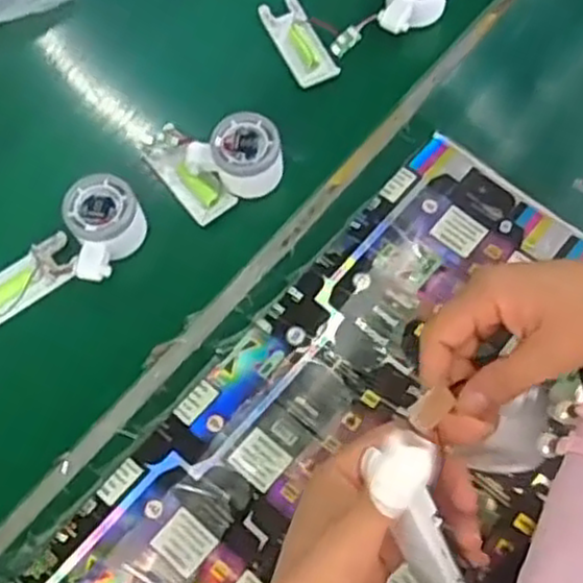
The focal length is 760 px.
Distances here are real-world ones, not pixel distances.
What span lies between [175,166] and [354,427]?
28.7 cm

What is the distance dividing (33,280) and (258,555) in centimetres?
29.7

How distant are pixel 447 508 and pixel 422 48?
52.0cm

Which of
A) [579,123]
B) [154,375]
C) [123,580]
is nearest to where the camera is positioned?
[123,580]

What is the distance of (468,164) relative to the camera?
66.7 cm

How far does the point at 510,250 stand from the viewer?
64.0 cm

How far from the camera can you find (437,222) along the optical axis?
652 millimetres

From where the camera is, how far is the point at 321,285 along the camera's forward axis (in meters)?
0.63

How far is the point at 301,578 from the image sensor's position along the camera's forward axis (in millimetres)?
343

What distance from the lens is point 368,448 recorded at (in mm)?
369

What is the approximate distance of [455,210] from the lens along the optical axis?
0.65 meters

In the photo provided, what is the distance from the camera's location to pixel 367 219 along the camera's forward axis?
651 mm

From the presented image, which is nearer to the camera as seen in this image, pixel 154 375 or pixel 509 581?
pixel 509 581

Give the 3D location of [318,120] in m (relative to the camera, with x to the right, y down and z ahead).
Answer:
(0.026, -0.161, 0.711)

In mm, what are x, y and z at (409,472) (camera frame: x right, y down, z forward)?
(49, 75, 313)

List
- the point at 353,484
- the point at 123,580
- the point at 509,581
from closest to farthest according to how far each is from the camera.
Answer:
1. the point at 353,484
2. the point at 509,581
3. the point at 123,580

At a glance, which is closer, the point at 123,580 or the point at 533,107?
the point at 123,580

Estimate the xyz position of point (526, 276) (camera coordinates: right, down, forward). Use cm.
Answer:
(11.8, -0.7, 37.6)

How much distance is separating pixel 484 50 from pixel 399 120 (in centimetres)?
11.3

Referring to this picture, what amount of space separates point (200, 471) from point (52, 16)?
47.9cm

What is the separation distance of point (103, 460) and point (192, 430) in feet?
0.23

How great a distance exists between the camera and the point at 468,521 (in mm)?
362

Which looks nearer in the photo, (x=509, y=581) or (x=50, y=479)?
(x=509, y=581)
